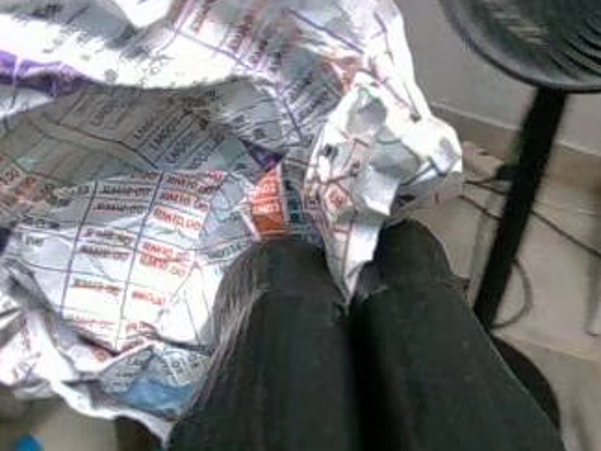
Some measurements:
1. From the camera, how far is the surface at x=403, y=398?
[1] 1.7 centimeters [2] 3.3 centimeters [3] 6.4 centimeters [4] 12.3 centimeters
3
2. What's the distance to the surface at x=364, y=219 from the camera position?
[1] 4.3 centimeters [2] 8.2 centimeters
2
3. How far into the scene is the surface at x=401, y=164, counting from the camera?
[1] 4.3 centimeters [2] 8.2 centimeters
2
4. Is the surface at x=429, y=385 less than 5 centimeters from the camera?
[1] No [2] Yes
1
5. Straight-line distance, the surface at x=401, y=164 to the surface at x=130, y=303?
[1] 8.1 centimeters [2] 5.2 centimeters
2
